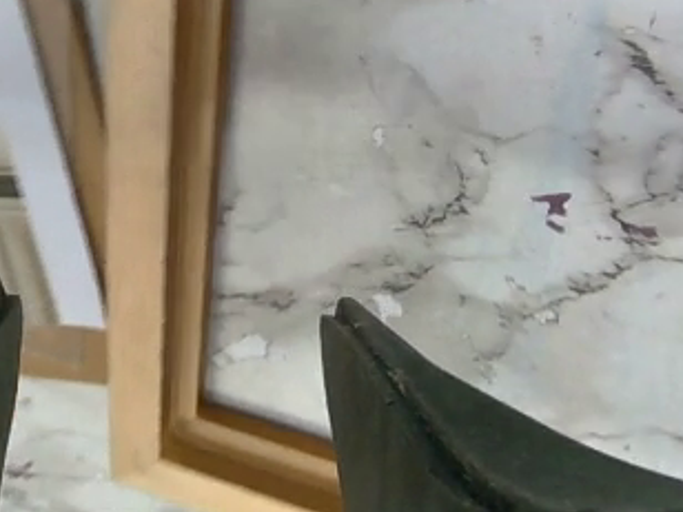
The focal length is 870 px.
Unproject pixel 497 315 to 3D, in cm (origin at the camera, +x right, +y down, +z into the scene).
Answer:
(3.5, 1.3, 20.6)

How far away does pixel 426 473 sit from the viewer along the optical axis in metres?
0.082

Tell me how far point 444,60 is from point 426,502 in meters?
0.115

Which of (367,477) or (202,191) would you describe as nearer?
(367,477)

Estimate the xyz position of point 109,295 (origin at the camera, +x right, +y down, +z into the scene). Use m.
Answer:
(-0.056, 0.010, 0.207)

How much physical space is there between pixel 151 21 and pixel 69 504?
0.184 metres

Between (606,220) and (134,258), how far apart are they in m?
0.103

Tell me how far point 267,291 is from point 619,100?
0.305 ft

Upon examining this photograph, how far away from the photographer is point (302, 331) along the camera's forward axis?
22.3 centimetres

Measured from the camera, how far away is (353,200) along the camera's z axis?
200 millimetres

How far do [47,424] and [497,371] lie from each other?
0.143 meters

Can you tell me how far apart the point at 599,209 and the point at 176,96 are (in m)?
0.090

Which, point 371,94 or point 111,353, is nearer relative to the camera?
point 371,94

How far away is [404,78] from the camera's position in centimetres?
18.3

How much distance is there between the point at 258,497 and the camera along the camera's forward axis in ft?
0.753

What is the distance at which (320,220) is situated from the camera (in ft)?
0.673

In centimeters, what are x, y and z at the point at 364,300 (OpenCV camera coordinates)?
(0.5, 1.0, 21.3)

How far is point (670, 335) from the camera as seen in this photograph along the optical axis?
19.8 cm

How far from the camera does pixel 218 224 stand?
0.213 meters

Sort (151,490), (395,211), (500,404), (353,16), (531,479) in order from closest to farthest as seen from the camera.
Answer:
(531,479)
(500,404)
(353,16)
(395,211)
(151,490)

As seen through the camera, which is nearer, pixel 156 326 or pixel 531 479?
pixel 531 479

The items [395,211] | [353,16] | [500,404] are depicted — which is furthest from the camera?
[395,211]

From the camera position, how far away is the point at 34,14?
7.67 inches
